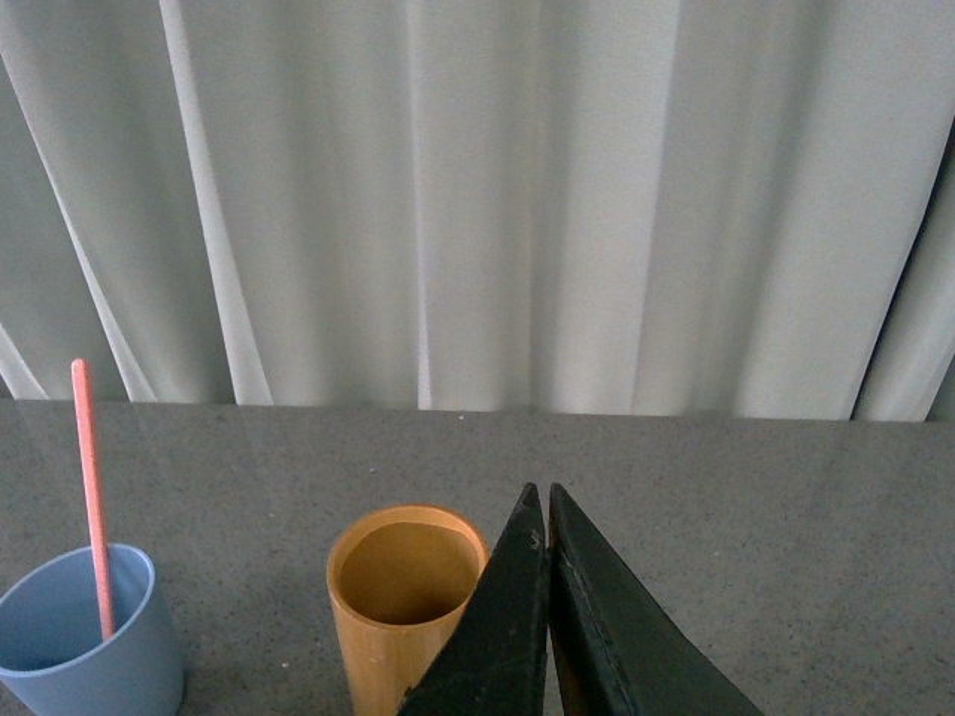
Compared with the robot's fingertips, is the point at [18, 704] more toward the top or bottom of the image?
bottom
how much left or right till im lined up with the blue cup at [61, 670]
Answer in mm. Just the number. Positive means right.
-204
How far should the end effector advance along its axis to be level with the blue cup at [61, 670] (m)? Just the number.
0.091
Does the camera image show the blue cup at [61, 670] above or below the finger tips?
below
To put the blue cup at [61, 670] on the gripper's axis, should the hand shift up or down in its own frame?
down
